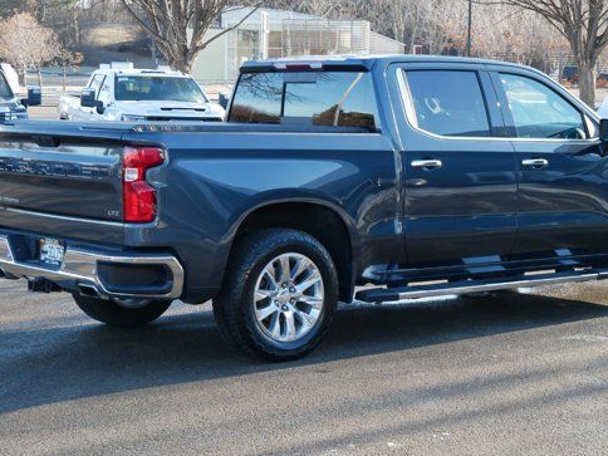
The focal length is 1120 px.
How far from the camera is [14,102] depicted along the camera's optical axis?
1886 centimetres

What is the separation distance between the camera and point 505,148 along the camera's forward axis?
7.84 m

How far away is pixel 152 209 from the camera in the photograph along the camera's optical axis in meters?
6.41

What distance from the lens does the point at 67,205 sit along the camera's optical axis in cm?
676

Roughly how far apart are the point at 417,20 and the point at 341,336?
72.2 meters

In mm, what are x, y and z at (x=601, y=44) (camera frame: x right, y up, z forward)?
(6164, 3806, 23089)

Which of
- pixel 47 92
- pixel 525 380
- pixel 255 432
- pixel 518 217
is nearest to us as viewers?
pixel 255 432

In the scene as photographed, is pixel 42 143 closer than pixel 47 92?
Yes

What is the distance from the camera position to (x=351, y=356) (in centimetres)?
724

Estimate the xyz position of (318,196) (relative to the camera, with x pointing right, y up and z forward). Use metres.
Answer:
(0.09, 0.19, 6.94)

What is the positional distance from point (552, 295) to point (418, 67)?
279cm

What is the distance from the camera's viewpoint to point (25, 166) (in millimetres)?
7020

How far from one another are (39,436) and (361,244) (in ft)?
8.35

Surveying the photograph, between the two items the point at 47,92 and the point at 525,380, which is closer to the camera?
the point at 525,380

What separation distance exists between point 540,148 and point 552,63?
2457 inches

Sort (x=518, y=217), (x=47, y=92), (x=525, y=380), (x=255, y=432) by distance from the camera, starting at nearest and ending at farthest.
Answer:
(x=255, y=432) < (x=525, y=380) < (x=518, y=217) < (x=47, y=92)

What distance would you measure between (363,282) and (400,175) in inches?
29.2

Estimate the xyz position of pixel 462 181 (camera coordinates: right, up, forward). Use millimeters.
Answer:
(1077, 315, 7586)

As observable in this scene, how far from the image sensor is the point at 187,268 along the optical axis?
6.53 metres

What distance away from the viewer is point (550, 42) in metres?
66.7

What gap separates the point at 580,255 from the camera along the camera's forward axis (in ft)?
27.4

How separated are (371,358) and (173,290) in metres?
1.45
